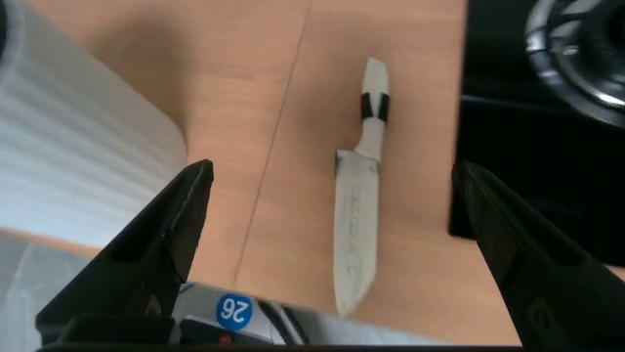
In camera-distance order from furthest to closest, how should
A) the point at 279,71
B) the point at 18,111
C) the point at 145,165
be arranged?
the point at 279,71 > the point at 145,165 > the point at 18,111

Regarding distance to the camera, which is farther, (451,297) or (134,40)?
(134,40)

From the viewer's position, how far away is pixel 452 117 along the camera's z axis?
1.202 feet

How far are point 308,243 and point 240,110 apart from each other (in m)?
0.185

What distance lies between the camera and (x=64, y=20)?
0.480 meters

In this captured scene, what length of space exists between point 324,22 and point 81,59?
0.979ft

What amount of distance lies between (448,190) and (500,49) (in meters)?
0.197

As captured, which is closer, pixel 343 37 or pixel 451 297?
pixel 451 297

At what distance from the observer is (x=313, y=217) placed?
0.346m

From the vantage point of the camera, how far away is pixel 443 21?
16.22 inches

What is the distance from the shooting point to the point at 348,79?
1.304 feet

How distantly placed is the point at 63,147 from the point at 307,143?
23.0 centimetres

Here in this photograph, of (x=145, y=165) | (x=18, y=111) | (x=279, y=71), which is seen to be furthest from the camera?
(x=279, y=71)

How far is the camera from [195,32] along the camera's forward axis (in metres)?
0.445

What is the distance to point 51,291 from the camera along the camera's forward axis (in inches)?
47.07

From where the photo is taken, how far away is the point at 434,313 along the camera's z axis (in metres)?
0.306

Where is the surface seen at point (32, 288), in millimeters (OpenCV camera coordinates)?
(-1050, 431, 1206)

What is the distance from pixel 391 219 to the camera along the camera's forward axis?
336 mm

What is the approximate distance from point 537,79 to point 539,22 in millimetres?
82

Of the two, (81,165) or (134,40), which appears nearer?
(81,165)

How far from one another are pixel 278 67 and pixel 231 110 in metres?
0.083

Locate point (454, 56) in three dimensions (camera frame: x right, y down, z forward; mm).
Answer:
(180, -148, 392)

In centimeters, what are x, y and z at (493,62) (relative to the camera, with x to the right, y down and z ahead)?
(22.4, -13.8, 38.3)
